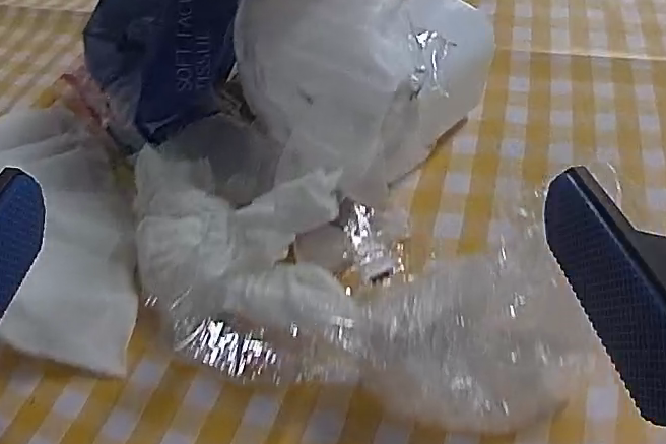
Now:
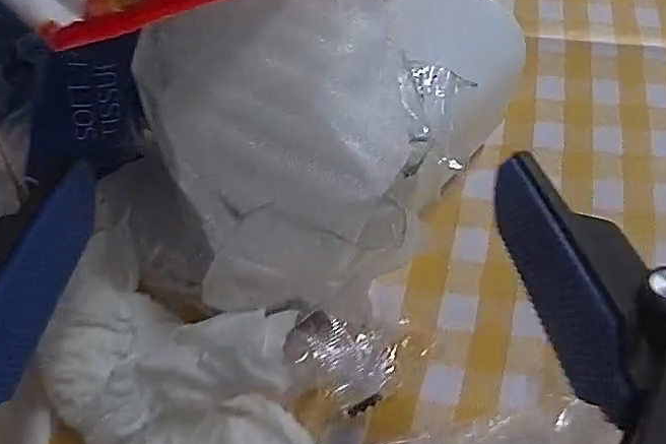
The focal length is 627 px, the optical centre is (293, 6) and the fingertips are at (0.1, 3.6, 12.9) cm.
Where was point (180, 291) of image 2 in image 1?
[247, 197]
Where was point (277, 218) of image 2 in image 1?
[333, 104]
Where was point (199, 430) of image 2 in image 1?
[266, 275]
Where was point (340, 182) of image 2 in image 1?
[372, 80]
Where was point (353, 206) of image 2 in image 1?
[380, 95]
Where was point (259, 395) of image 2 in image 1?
[312, 248]
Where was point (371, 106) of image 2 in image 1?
[390, 40]
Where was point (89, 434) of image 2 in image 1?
[180, 292]
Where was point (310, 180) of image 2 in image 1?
[354, 79]
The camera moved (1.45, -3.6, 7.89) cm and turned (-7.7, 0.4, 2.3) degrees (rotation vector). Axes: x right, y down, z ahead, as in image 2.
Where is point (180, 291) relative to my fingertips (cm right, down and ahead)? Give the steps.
In image 1: (247, 197)
Lens distortion: too large to triangulate
Estimated depth ≈ 15.8 cm
Right of the camera ≈ -3.1 cm
Down from the camera ≈ 7.9 cm
From the fingertips = (right, down, depth) - fingertips = (-3.1, 7.9, 15.8) - (0.1, 3.6, 12.9) = (-3.2, 4.3, 2.9) cm
Would closing now pinch that exact spot? no
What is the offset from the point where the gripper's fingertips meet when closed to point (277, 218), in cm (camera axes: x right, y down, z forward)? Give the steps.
In image 1: (333, 104)
Lens distortion: small
Corrected for the turn = (333, 104) rotated by (7.7, -0.4, -2.3) degrees = (330, 17)
Disparity in y = 17 - 218 = -201 px
Pixels from centre = 17 - 6 = 11 px
Depth = (focal length * move down - pixels from centre * move ahead) / disparity = (627 * (-3.6) - 11 * 7.89) / (-201) = (-2257.2 - 86.79) / (-201) = -2343.99 / (-201) = 11.7 cm
Right of the camera = (x - centre x) * depth / focal length = (277 - 293) * 11.7 / 627 = -0.3 cm
Down from the camera = (y - centre y) * depth / focal length = (218 - 6) * 11.7 / 627 = 4.0 cm
From the fingertips = (right, down, depth) - fingertips = (-0.3, 4.0, 11.7) - (0.1, 3.6, 12.9) = (-0.4, 0.4, -1.2) cm
Would closing now pinch that exact spot? yes
